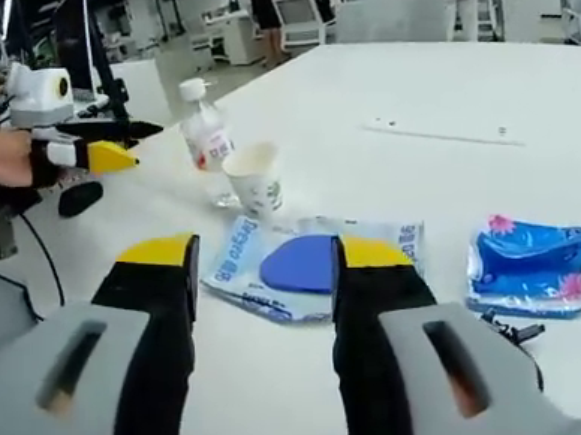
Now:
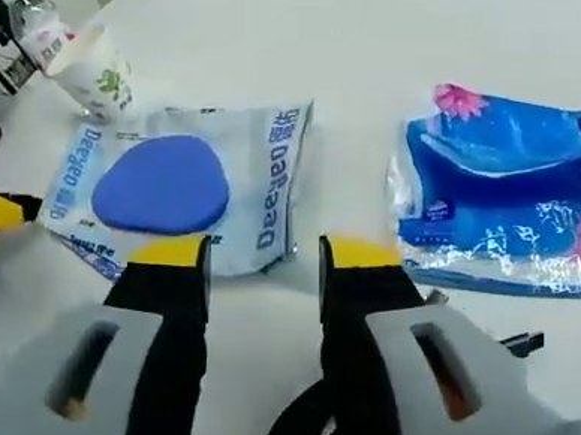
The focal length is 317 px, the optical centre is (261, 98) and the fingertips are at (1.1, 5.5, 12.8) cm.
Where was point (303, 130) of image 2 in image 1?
[419, 238]
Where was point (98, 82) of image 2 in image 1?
[268, 189]
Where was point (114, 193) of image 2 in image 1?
[279, 267]
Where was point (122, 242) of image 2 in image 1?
[291, 300]
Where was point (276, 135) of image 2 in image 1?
[403, 239]
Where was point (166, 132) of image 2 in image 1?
[317, 231]
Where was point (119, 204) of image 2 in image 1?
[283, 275]
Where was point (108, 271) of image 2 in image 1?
[281, 317]
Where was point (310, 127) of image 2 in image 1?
[423, 237]
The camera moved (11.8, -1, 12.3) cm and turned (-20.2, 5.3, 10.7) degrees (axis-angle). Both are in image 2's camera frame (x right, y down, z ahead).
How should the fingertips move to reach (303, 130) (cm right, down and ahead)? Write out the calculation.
Same point in image 1: (419, 238)
Lens distortion: too large to triangulate
Depth ~ 17.9 cm
Right of the camera = (x - centre x) * depth / focal length = (303 - 261) * 17.9 / 317 = 2.4 cm
Down from the camera = (y - centre y) * depth / focal length = (130 - 98) * 17.9 / 317 = 1.8 cm
Offset = (right, down, depth) - fingertips = (2.4, 1.8, 17.9) - (1.1, 5.5, 12.8) = (1.3, -3.7, 5.1) cm
Between the fingers? no
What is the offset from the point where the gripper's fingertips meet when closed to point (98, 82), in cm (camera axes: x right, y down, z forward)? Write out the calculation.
Same point in image 1: (268, 189)
Lens distortion: too large to triangulate
Depth ~ 24.2 cm
Right of the camera ~ -13.8 cm
Down from the camera ~ -1.4 cm
Offset = (right, down, depth) - fingertips = (-13.8, -1.4, 24.2) - (1.1, 5.5, 12.8) = (-14.9, -6.9, 11.4) cm
Between the fingers? no
